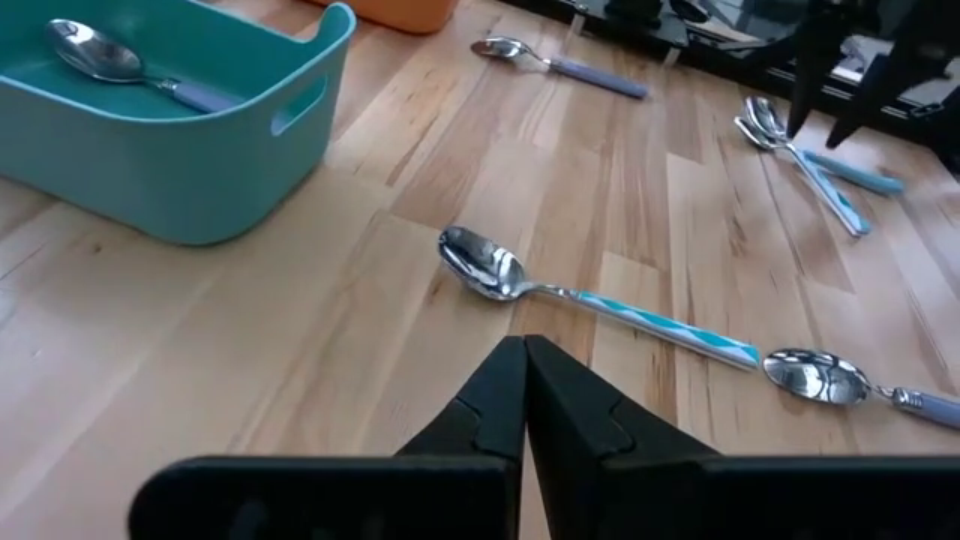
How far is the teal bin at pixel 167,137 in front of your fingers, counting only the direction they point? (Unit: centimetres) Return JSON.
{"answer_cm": 8.0}
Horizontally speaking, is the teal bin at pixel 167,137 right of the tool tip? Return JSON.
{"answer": false}
